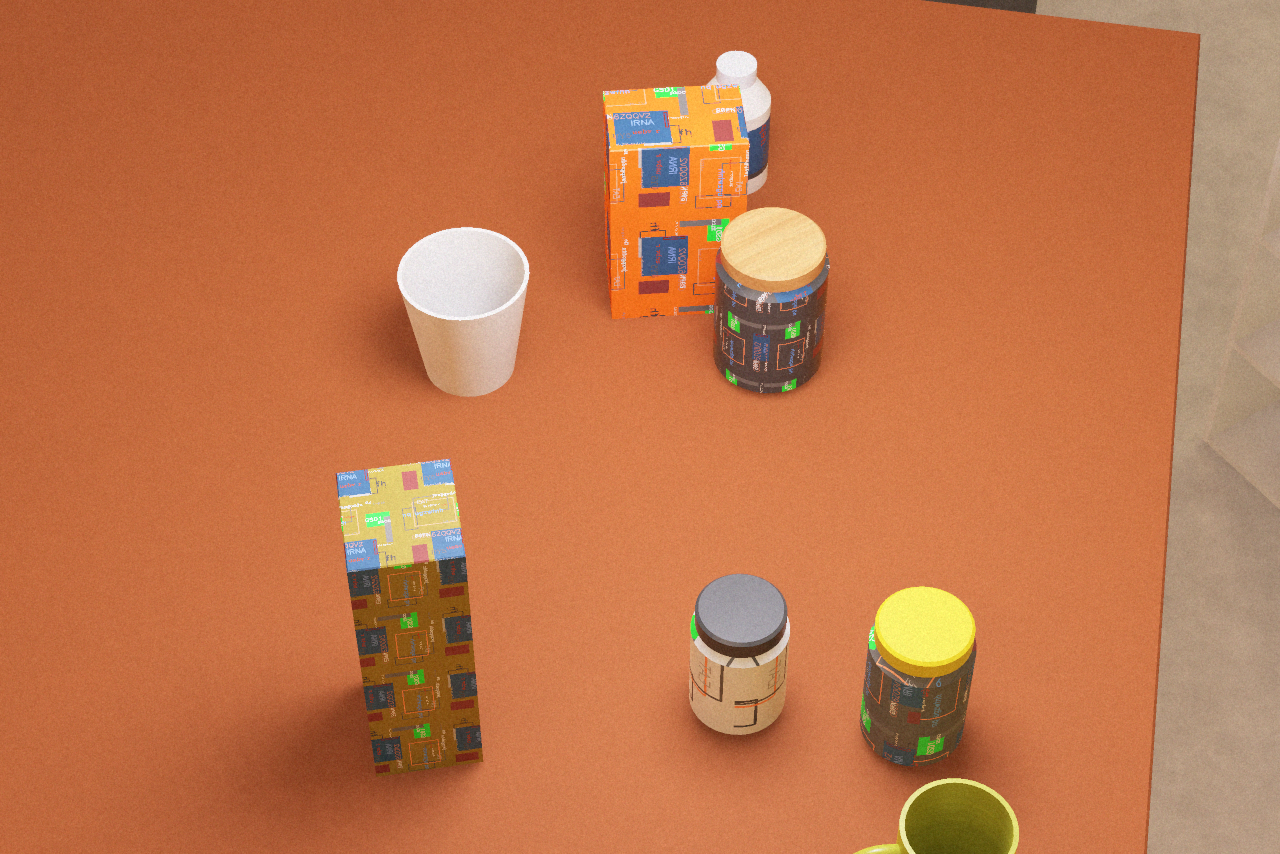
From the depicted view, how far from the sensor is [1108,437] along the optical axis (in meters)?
1.701

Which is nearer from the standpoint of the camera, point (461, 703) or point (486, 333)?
point (461, 703)

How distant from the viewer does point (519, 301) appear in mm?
1672

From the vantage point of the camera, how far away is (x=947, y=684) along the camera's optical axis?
1.452 metres

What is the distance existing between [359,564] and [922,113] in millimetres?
753

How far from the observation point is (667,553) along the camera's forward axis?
1.633m

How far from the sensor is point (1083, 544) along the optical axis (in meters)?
1.638

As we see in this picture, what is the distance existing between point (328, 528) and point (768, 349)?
0.325 m

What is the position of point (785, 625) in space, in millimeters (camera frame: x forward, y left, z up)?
(1481, -88, -120)

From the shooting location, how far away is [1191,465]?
2931 mm

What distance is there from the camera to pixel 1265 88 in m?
3.392

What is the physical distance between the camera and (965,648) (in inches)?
56.94

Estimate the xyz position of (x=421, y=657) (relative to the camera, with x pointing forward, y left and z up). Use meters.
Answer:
(1.431, 0.128, -0.135)

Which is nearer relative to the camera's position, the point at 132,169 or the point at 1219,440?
the point at 132,169

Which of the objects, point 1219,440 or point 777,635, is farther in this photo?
point 1219,440

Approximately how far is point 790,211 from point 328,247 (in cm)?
36.6

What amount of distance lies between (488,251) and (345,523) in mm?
381
